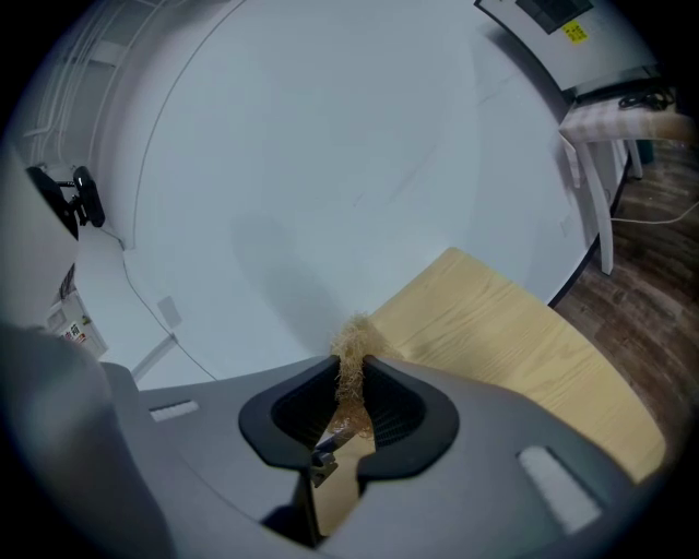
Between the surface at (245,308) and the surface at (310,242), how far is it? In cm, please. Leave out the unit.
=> 44.4
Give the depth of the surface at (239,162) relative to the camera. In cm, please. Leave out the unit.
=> 41.3
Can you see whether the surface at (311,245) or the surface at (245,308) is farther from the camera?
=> surface at (245,308)
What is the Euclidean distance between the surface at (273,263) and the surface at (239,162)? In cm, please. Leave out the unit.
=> 36.6
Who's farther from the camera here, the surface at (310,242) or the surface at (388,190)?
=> surface at (310,242)
